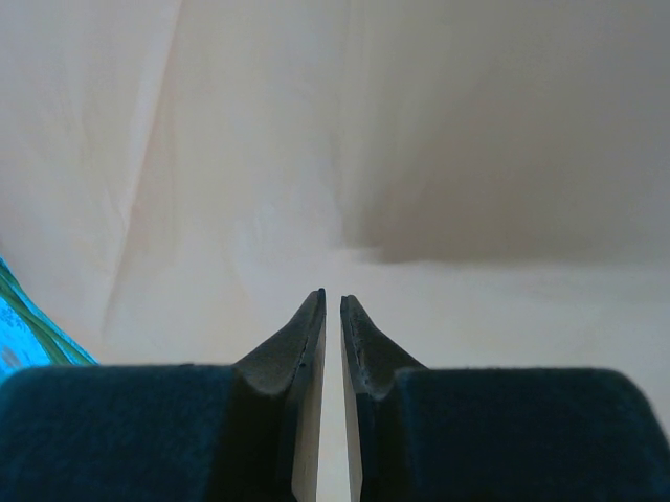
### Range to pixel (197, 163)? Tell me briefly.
Its depth is about 191 millimeters.

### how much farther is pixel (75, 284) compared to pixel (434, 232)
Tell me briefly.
Something like 178 millimeters.

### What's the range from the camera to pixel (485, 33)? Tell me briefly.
The camera is 112 millimeters from pixel (485, 33).

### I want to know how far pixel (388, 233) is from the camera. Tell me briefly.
It's roughly 157 millimeters from the lens.

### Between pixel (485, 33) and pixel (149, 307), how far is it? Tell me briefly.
approx 260 millimeters

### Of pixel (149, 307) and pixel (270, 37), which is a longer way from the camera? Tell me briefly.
The more distant is pixel (149, 307).

